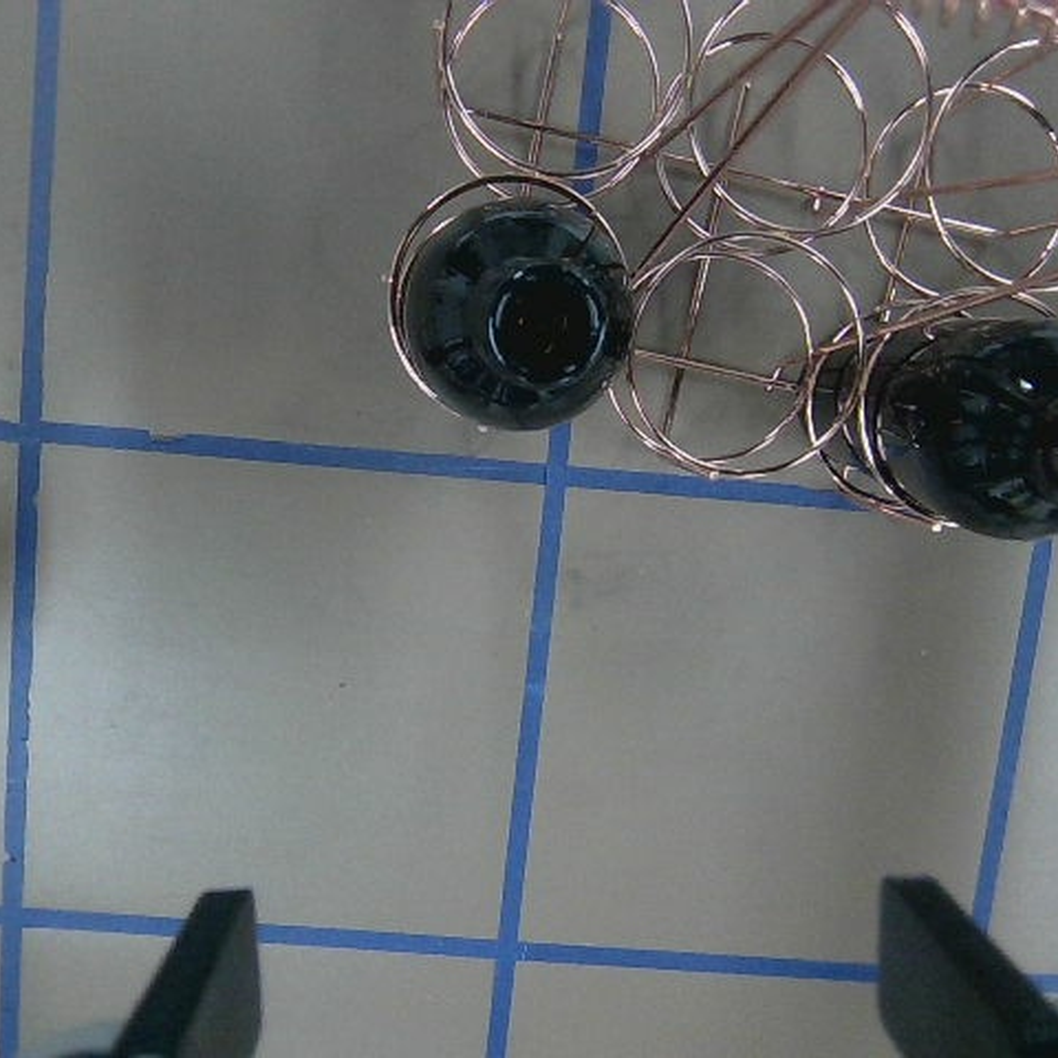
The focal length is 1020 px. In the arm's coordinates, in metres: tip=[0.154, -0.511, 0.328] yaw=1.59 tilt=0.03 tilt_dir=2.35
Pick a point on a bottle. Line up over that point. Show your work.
Bottle: pixel (516, 314)
Where the gripper would land: (498, 602)
Offset right in the picture ≈ -0.003 m
Offset up in the picture ≈ 0.099 m
Picture right, in the arm's axes = (cos(yaw), sin(yaw)) = (cos(1.59), sin(1.59)) = (-0.019, 1.000)
Picture up, in the arm's axes = (-sin(yaw), cos(yaw)) = (-1.000, -0.019)
Move = offset right × picture right + offset up × picture up = -0.003 × (-0.019, 1.000) + 0.099 × (-1.000, -0.019) = (-0.099, -0.005) m
Goal = tip + move = (0.154, -0.511) + (-0.099, -0.005) = (0.055, -0.516) m
Distance to move = √((-0.099)² + (-0.005)²) = 0.099 m
Lined up before the move (within 0.02 m)? 0.099 ≥ 0.02, so no
